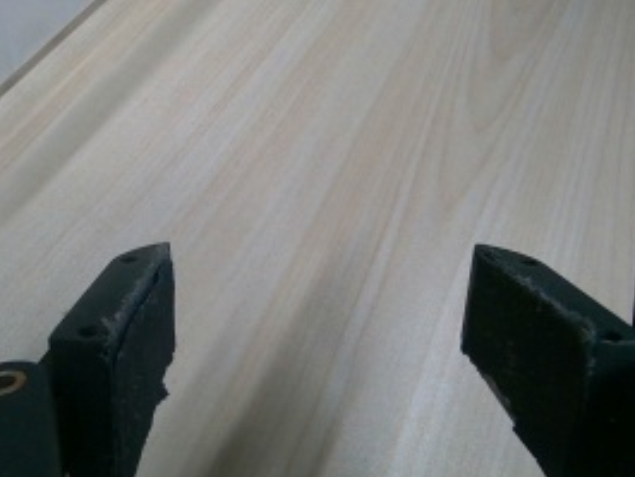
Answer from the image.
In this photo, of the spot at pixel column 192, row 353 and the spot at pixel column 89, row 331, the one closer to the camera is the spot at pixel column 89, row 331.
Comparing the spot at pixel column 583, row 147 and the spot at pixel column 451, row 351, the more distant object is the spot at pixel column 583, row 147.
When the spot at pixel column 451, row 44 and the spot at pixel column 363, row 116 are compared by distance to the camera, the closer is the spot at pixel column 363, row 116.
From where the picture was taken, the spot at pixel column 322, row 178 is about 16.5 cm away.
Between the spot at pixel column 363, row 116 and the spot at pixel column 322, row 178, the distance is 3.3 cm.
